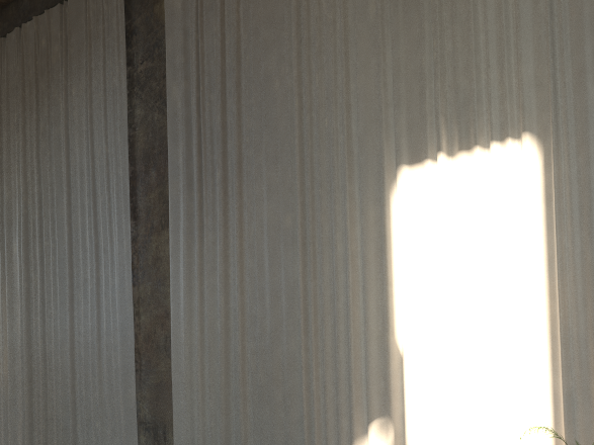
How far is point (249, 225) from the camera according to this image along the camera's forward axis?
1206 centimetres

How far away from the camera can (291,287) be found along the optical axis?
11345 mm

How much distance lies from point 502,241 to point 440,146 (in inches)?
52.6

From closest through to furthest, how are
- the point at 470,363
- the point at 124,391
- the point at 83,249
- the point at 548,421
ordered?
1. the point at 548,421
2. the point at 470,363
3. the point at 124,391
4. the point at 83,249

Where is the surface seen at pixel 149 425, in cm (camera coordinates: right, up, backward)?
(-224, -302, -1323)

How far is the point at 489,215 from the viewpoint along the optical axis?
9581mm

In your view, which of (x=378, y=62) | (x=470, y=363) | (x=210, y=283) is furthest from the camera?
(x=210, y=283)

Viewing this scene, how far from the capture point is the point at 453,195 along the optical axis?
993 centimetres

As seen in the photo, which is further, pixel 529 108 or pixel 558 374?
pixel 529 108

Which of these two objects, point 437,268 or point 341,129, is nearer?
point 437,268

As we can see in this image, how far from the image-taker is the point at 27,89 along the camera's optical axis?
1644 cm

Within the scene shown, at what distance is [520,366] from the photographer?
893 cm

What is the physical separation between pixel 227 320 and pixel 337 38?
3.84 m

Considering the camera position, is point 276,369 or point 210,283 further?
point 210,283

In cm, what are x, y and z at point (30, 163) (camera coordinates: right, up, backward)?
(-454, 96, -1603)

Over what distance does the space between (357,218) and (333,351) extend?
1.62m

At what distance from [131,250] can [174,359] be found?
201cm

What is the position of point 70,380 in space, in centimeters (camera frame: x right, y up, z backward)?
(-366, -254, -1436)

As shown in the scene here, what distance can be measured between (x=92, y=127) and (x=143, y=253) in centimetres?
236

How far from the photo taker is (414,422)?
9698 millimetres

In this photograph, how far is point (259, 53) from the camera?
40.7 ft

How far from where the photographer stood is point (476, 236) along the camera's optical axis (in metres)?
9.57

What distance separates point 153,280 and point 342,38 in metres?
4.67
